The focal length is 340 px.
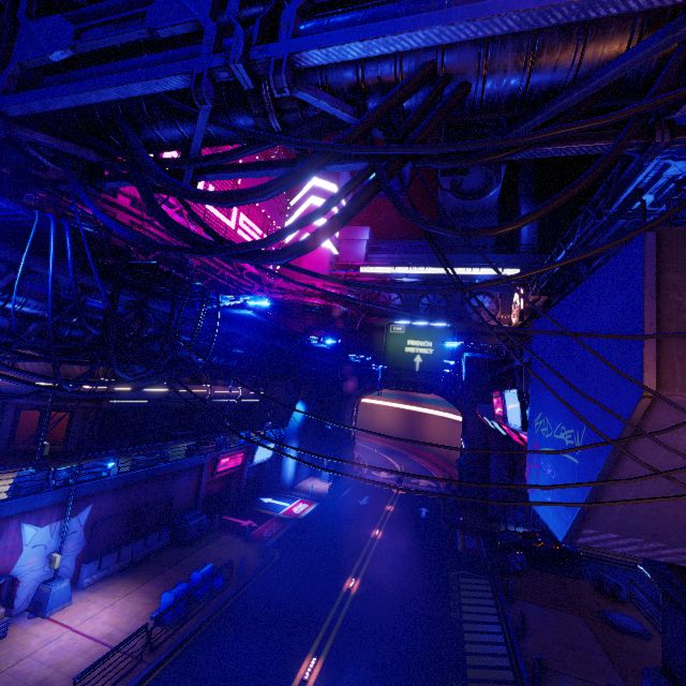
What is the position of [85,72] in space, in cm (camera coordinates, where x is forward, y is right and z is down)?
(568, -427, -448)

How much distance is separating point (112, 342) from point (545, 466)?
11.2m

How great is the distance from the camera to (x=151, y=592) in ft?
51.9

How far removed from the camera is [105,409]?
22.8m

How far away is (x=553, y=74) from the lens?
3.92 meters

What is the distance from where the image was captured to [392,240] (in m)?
49.6

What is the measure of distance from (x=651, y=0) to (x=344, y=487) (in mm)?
37776

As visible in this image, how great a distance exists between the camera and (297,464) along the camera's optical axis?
114ft

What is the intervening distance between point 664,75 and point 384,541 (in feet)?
88.7

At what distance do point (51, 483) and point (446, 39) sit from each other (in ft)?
67.1

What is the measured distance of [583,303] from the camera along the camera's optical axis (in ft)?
26.0

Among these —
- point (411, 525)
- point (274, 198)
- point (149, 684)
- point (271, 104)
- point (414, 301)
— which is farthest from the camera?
point (414, 301)

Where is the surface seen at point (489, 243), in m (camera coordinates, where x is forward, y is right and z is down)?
(48.03, 20.49, -13.88)

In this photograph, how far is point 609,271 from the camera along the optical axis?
6.74 m

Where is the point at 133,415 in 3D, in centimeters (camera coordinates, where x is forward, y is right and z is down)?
(2523, -1542, 532)

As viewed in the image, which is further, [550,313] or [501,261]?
[501,261]

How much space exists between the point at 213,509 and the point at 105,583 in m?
10.3

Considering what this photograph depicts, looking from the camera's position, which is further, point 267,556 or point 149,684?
point 267,556

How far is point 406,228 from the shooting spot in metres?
50.1

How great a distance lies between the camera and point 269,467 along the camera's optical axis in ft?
108

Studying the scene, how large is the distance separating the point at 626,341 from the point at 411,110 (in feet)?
17.0

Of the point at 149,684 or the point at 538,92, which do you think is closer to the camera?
the point at 538,92

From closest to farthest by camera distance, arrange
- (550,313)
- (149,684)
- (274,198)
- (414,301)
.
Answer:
(550,313), (149,684), (274,198), (414,301)
